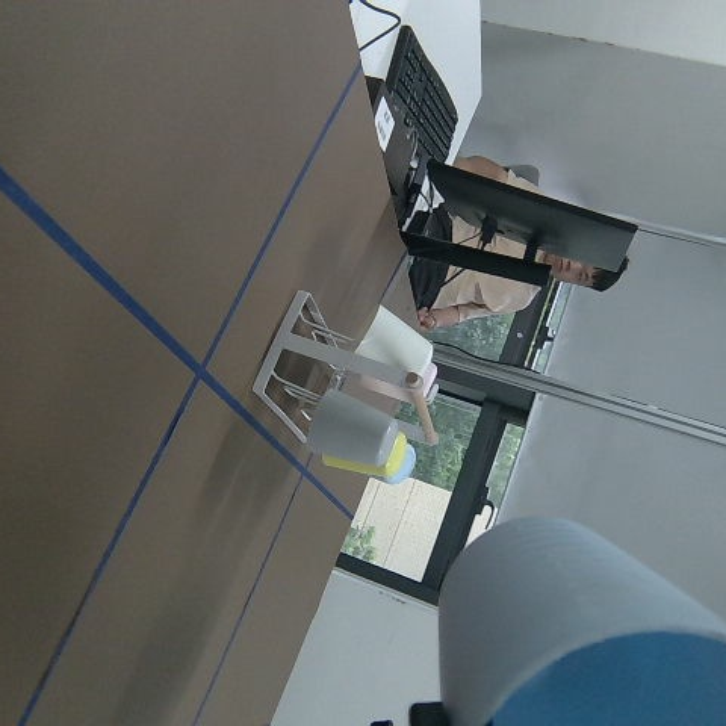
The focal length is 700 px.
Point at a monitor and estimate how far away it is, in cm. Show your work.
Location: (575, 233)
Edge pixels: (436, 190), (626, 251)
Span in the image = √((626 - 436)² + (251 - 190)²) = 200 px
True span ≈ 31.8 cm
Depth = focal length × true span / span in the image = 700 × 31.8 / 200 = 111.3 cm
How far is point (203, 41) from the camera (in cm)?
52.1
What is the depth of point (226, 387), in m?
0.715
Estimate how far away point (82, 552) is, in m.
0.564
